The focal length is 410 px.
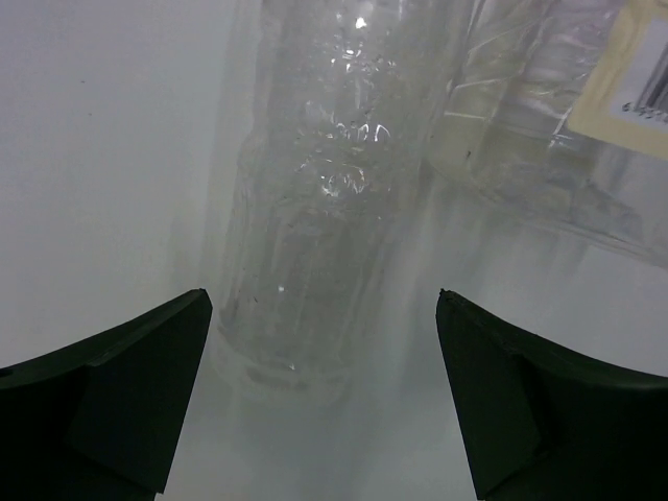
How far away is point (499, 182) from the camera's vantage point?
0.17 metres

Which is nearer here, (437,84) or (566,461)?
(566,461)

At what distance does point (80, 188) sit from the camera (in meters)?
0.18

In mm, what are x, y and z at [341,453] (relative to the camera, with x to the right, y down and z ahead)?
(2, 113, 228)

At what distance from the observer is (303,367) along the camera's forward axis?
0.21 m

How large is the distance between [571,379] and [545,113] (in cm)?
12.8

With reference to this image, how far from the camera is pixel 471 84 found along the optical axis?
15.9cm

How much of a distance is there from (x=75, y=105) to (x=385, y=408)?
202 millimetres

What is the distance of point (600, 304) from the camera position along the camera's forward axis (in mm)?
191

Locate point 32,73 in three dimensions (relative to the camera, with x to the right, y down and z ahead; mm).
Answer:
(-123, -71, 163)

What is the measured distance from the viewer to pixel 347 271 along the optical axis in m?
0.19

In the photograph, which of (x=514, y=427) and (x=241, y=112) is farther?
(x=241, y=112)

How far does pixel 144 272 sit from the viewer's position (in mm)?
192

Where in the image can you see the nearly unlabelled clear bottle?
(313, 210)

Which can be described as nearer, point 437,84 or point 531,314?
point 437,84

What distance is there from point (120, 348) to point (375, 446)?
173 millimetres

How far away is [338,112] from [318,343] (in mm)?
109

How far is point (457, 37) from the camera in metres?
0.15
